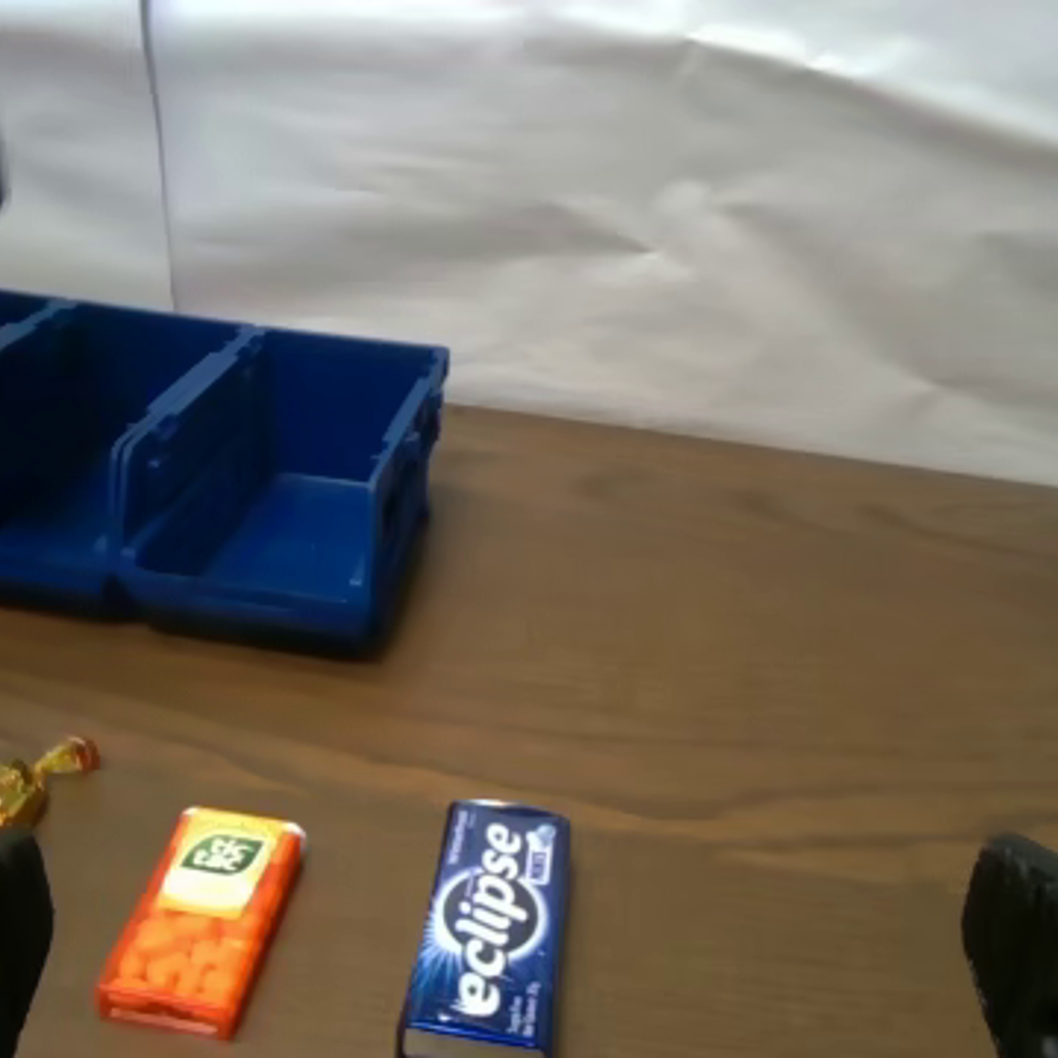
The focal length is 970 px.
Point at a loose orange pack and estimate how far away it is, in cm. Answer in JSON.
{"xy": [204, 918], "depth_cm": 26.5}
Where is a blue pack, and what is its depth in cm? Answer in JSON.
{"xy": [489, 927], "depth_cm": 25.7}
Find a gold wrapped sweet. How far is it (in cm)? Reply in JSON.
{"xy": [10, 794], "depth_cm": 29.7}
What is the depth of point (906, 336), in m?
0.570
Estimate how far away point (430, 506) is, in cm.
51.0
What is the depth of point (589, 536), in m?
0.499
